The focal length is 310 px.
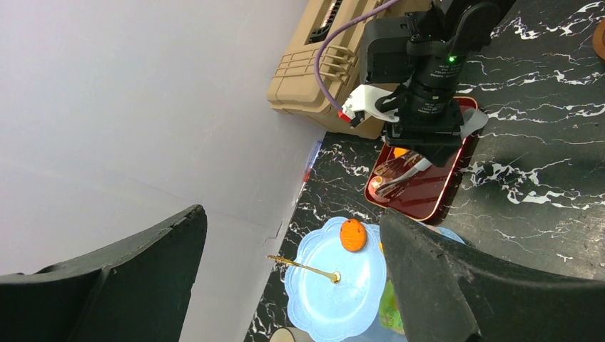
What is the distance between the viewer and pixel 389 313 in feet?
1.29

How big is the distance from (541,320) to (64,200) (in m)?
0.74

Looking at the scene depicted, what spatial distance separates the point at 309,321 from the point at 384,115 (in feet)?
0.94

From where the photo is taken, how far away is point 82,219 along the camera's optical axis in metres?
0.62

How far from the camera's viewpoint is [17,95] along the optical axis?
1.789 ft

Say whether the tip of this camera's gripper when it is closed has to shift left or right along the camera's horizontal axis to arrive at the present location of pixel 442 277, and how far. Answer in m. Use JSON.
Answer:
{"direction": "right", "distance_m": 0.043}

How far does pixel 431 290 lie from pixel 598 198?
0.45 meters

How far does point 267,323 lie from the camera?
773mm

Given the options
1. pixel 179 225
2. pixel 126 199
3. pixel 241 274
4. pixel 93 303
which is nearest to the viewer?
pixel 93 303

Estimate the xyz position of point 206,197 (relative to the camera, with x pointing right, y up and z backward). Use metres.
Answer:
(-0.219, -0.057, -0.746)

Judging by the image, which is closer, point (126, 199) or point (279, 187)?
point (126, 199)

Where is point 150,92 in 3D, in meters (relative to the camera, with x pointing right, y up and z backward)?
(-0.312, 0.175, -0.654)

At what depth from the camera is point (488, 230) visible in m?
0.47

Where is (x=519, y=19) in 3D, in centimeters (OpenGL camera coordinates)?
(39.6, 27.6, -54.3)

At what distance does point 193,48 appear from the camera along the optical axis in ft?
2.25

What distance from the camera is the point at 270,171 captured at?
2.703 feet

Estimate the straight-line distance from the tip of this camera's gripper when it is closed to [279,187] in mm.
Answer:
696

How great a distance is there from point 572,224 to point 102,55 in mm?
825

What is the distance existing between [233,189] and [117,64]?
369 mm

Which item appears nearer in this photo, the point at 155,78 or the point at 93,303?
the point at 93,303

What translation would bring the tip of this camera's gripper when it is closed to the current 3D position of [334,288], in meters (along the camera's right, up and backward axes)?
(0.050, -0.126, -0.238)

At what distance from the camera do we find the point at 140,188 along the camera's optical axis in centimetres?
66.9

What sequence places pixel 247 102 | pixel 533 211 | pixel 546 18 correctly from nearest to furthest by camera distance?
pixel 533 211, pixel 546 18, pixel 247 102

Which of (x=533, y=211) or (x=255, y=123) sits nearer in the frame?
(x=533, y=211)

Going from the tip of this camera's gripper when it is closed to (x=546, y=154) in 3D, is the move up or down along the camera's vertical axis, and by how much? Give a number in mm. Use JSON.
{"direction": "up", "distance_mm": 45}

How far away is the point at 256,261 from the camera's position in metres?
0.84

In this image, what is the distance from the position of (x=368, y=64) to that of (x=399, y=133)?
0.11 metres
